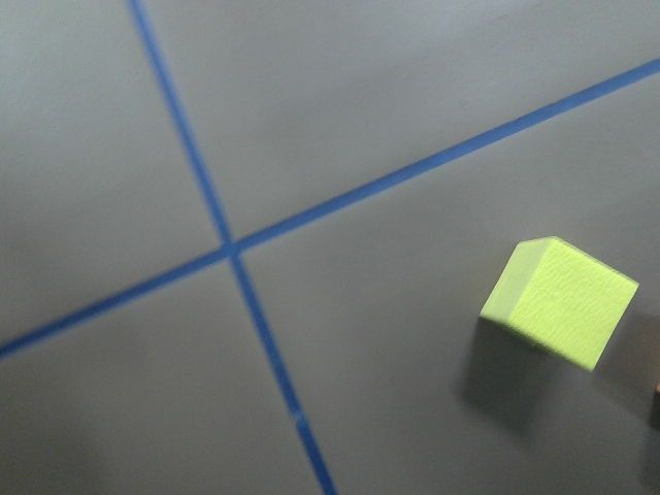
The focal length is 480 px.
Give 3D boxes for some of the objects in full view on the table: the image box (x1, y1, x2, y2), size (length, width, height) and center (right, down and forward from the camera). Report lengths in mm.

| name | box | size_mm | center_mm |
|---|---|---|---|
| yellow-green cube | [481, 237, 638, 370] | [64, 63, 63] | [148, 35, 324] |

